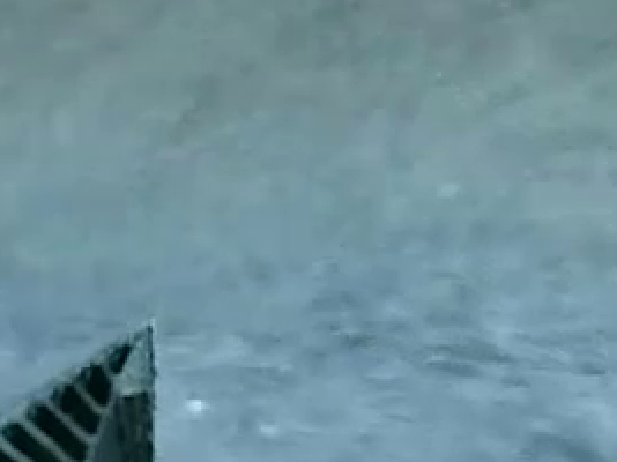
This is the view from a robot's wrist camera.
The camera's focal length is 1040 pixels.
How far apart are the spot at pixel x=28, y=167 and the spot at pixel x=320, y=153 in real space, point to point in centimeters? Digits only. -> 9.1
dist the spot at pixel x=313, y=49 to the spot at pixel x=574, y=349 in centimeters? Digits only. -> 11.8
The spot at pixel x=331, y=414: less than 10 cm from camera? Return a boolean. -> False
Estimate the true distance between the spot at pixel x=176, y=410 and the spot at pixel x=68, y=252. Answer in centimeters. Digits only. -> 5.9
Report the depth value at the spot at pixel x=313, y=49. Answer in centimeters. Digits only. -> 32.4
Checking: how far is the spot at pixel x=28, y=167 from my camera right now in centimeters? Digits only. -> 31.8
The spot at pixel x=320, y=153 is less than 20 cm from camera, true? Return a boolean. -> False
